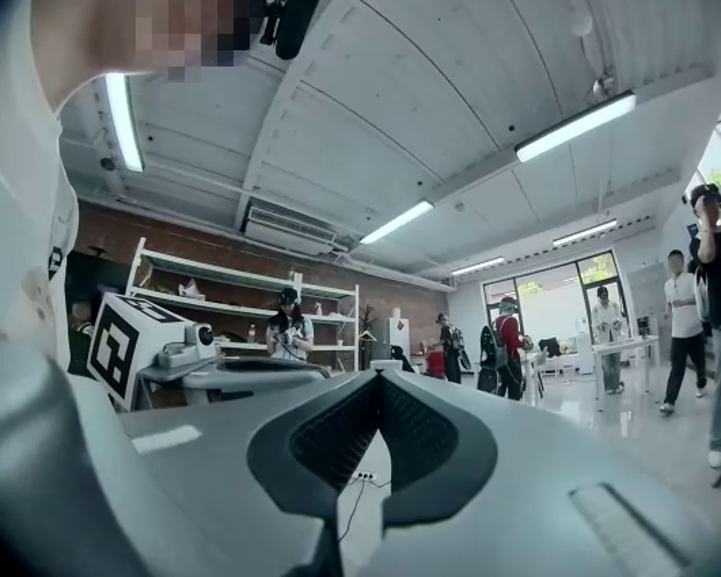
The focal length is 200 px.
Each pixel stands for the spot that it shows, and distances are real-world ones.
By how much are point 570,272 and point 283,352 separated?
234.50 inches

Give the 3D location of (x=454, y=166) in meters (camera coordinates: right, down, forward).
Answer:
(0.997, -1.325, 1.869)

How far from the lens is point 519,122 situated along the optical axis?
119.2 cm

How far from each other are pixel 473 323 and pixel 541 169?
14.704ft

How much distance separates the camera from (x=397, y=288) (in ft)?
15.66

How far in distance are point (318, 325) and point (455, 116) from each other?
3.35 meters

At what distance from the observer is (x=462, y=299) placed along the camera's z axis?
5.62m

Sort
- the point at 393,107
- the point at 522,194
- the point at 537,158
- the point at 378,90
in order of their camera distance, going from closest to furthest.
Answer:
1. the point at 378,90
2. the point at 393,107
3. the point at 537,158
4. the point at 522,194

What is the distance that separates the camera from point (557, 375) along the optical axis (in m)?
3.10

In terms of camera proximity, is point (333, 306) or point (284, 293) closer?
point (284, 293)

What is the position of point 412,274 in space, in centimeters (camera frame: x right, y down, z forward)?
(120.7, -31.4, 472.8)

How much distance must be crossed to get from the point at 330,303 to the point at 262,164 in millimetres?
2414

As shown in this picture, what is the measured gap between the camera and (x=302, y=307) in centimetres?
334.2

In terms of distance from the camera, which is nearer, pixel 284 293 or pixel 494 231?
pixel 284 293

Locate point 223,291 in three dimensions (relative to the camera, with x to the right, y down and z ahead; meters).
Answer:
(-1.940, 0.062, 2.695)

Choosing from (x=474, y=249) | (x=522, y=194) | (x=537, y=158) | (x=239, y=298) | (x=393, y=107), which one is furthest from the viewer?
(x=474, y=249)

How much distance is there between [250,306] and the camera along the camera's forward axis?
2.89 m

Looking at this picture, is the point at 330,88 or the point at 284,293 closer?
the point at 330,88

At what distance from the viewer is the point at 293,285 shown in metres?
2.74

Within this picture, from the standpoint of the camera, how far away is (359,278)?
420.7cm

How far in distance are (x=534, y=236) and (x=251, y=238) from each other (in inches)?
184.03

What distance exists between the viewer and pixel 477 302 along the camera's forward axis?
5280mm

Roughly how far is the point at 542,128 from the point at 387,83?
4.957 feet
